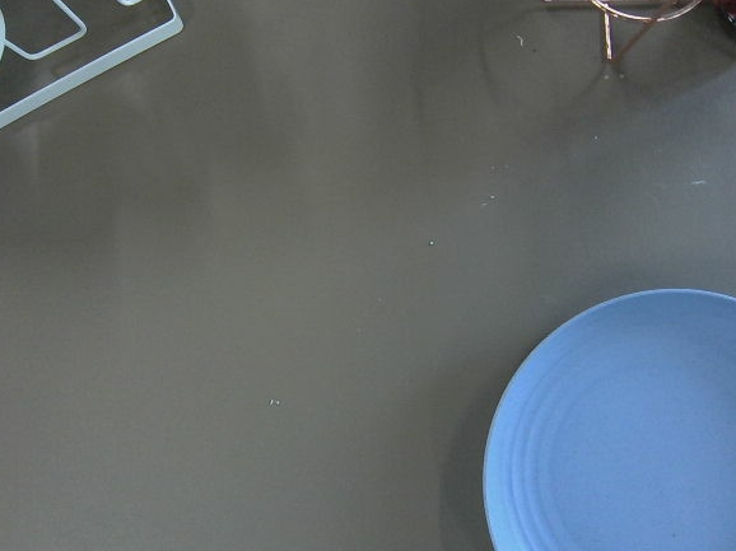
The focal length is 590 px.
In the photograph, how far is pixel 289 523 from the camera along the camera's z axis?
14.67 inches

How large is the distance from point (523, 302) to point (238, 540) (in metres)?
0.23

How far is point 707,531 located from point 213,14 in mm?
457

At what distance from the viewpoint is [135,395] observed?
380mm

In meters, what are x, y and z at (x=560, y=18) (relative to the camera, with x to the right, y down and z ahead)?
(0.127, -0.170, 0.391)

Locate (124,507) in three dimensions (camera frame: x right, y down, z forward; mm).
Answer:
(-155, 148, 375)

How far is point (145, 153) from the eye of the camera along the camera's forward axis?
39.1cm

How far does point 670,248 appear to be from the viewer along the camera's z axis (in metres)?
0.38

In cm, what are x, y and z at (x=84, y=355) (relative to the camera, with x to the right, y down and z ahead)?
(-18.4, 5.2, 38.3)

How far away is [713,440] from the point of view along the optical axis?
14.56 inches

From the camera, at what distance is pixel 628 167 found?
38.4 centimetres

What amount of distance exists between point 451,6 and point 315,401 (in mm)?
274

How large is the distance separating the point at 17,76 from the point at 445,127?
0.29 meters

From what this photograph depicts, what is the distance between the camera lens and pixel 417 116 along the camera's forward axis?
389 millimetres

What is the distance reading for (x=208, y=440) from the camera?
0.38 metres

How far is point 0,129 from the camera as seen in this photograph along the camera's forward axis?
0.40 m

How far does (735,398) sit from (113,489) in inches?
15.52

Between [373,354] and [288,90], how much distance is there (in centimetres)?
18.3
